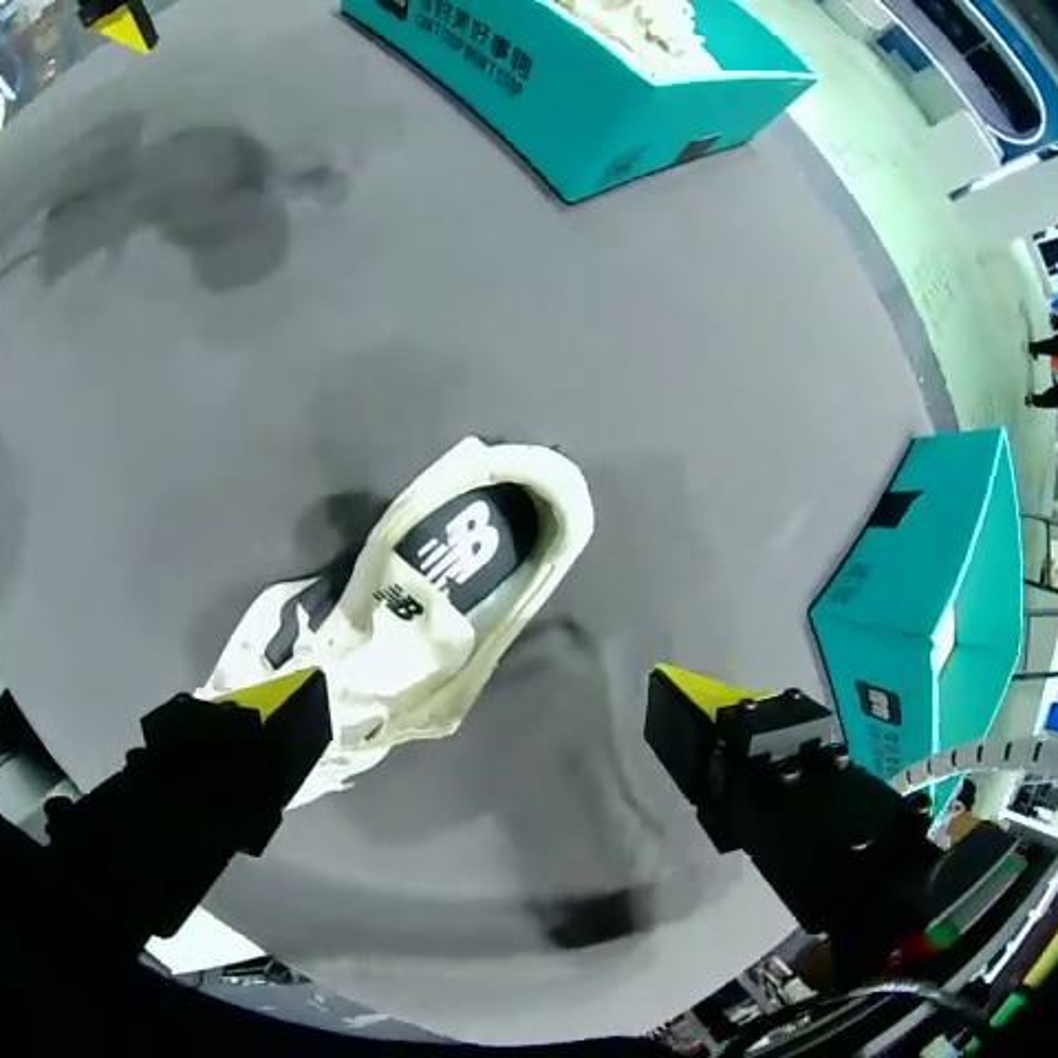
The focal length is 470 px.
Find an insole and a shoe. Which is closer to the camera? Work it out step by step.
Insole: pixel (457, 543), depth ~ 24.9 cm
Shoe: pixel (415, 583), depth ~ 20.6 cm
Depths: 20.6 < 24.9
Closer: shoe
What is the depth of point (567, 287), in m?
0.30
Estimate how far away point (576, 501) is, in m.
0.19
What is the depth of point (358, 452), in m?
0.28
